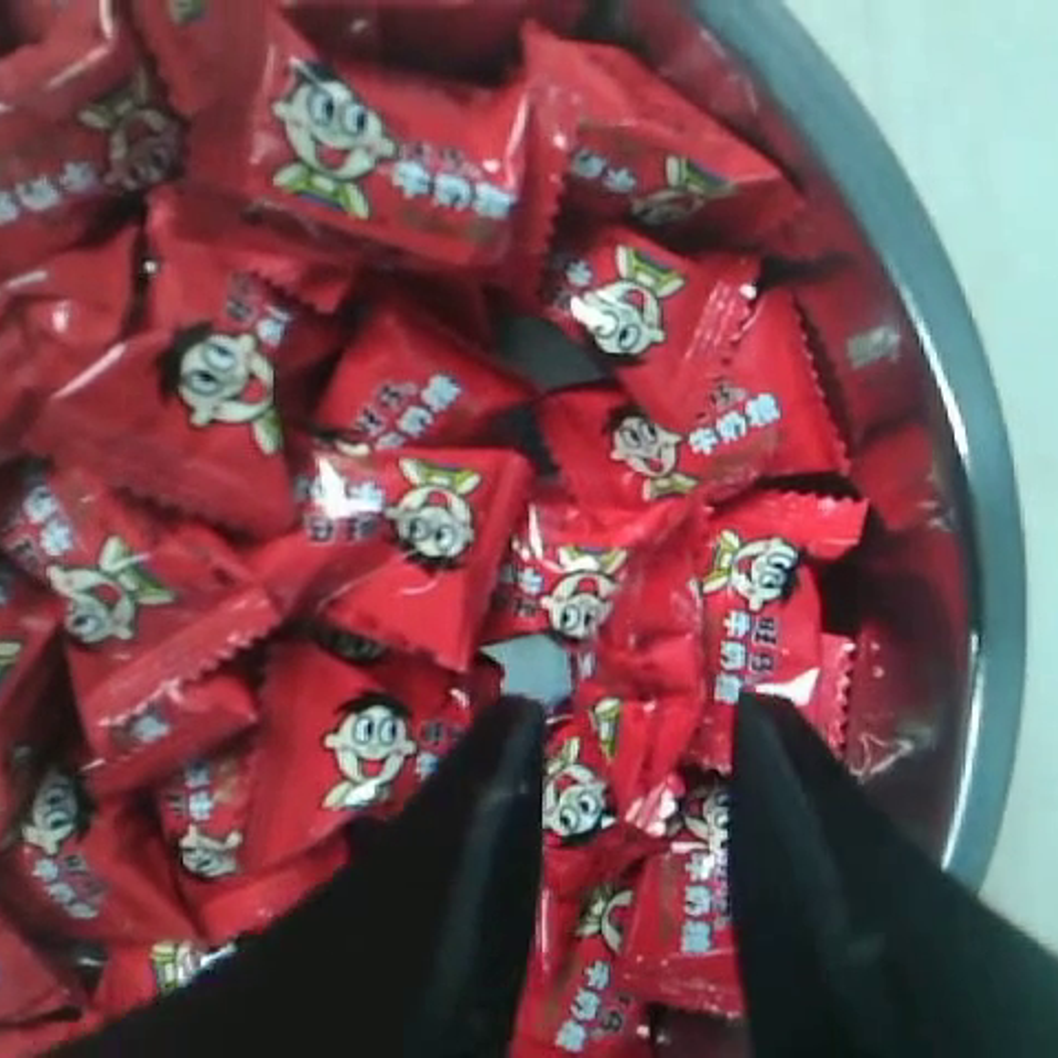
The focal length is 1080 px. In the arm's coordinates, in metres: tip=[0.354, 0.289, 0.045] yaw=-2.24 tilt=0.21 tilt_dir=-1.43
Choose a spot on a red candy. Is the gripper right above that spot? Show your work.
Red candy: pixel (662, 314)
Going straight down, the gripper lands at: (612, 678)
Gap right in the picture ~ 0.008 m
Gap up in the picture ~ 0.047 m
Picture right, in the arm's axes = (cos(yaw), sin(yaw)) = (cos(-2.24), sin(-2.24)) = (-0.620, -0.784)
Picture up, in the arm's axes = (-sin(yaw), cos(yaw)) = (0.784, -0.620)
Move = gap right * picture right + gap up * picture up = 0.008 * (-0.620, -0.784) + 0.047 * (0.784, -0.620) = (0.032, -0.035) m
Goal = tip + move = (0.354, 0.289) + (0.032, -0.035) = (0.386, 0.254) m
Length of the move = sqrt(0.032**2 + (-0.035)**2) = 0.047 m
Lined up (within 0.02 m)? 0.047 >= 0.02, so no
